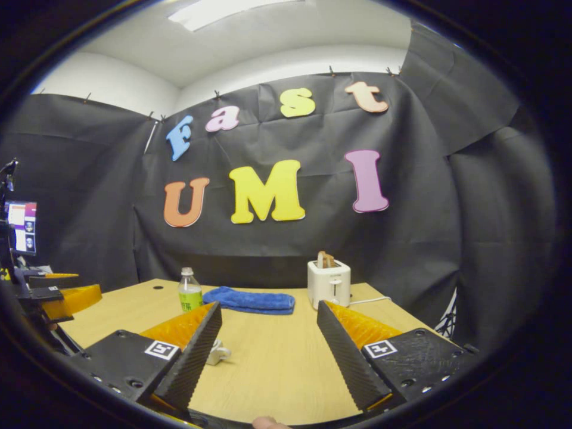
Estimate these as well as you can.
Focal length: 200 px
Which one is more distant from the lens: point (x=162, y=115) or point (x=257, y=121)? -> point (x=162, y=115)
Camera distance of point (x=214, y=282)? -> 861 millimetres
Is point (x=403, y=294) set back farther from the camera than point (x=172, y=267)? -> no
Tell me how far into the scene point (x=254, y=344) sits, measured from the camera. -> 359 millimetres
